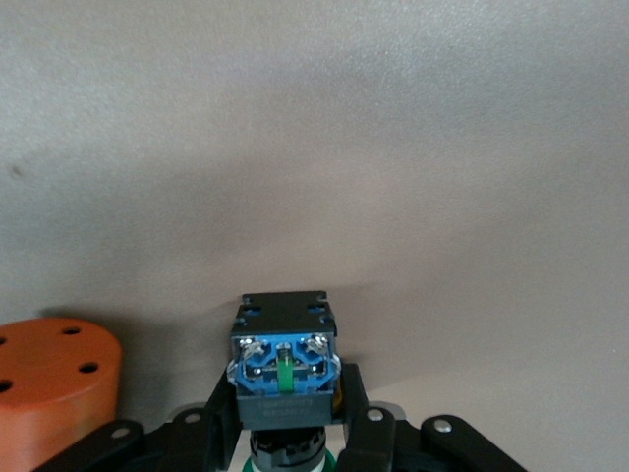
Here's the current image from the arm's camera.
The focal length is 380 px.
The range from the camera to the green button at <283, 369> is 12.6 cm.
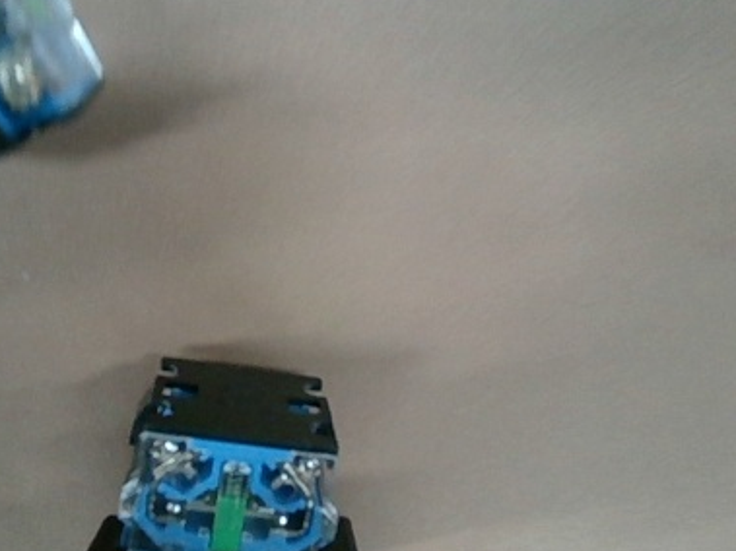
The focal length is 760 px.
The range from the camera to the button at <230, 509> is 13.2 cm.
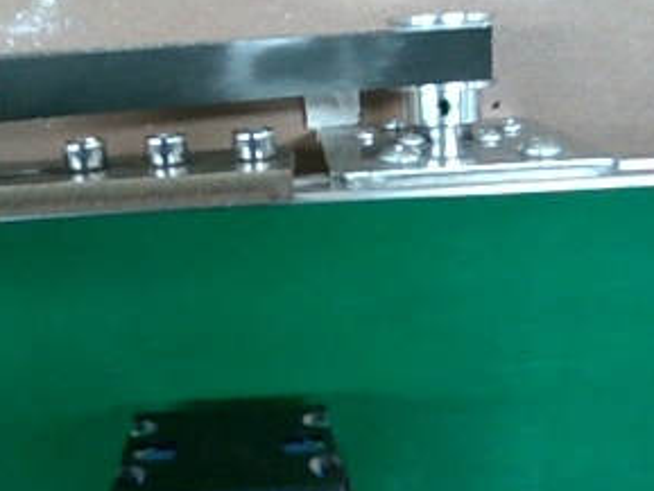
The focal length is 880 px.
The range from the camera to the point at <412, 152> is 16.4 cm.
